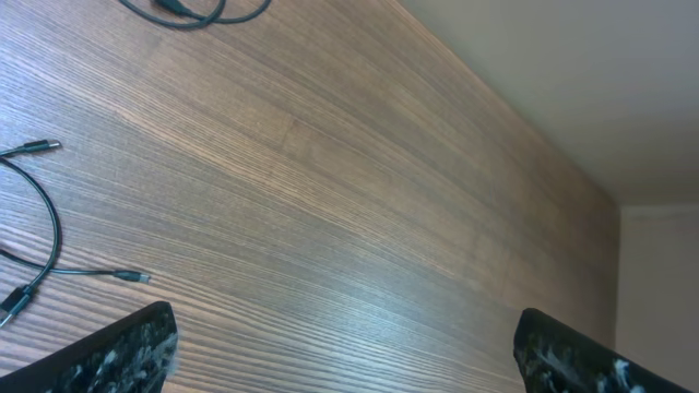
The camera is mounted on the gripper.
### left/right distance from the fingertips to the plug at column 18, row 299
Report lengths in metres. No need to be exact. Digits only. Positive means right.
-0.27

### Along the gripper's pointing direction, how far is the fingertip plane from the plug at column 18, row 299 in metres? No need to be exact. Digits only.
0.15

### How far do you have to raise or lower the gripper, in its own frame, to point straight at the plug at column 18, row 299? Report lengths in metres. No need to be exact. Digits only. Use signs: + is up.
-0.13

